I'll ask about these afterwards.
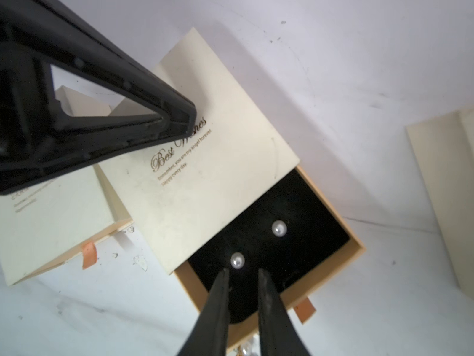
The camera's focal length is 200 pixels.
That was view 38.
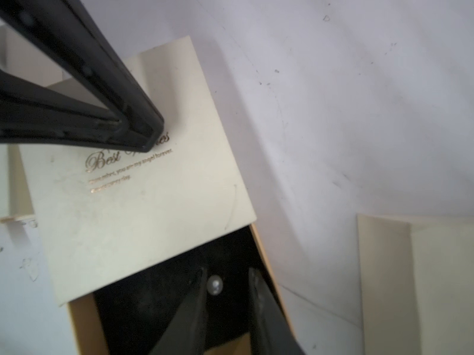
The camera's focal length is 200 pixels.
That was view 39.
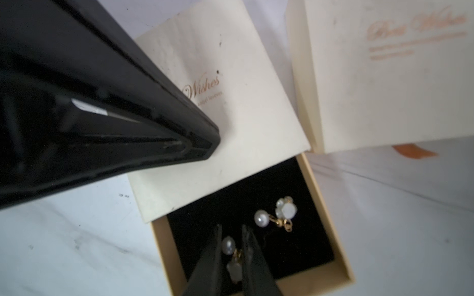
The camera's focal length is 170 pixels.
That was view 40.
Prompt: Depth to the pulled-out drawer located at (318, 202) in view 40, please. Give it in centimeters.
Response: 9.0 cm.

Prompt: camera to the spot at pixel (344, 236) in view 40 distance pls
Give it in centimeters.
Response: 11.6 cm.

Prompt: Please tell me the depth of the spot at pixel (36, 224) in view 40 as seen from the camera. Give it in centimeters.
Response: 13.5 cm.

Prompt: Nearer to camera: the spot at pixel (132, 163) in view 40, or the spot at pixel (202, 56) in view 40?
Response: The spot at pixel (132, 163) in view 40.

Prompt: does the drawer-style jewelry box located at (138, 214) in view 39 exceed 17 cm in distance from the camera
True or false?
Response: False.

